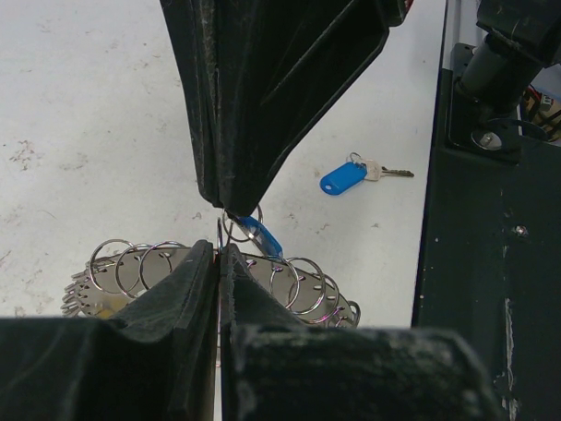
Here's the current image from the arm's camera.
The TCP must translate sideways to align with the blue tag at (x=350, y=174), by 11 centimeters right.
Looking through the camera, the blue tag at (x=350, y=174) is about 36 centimeters away.
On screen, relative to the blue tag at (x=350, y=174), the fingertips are lower.
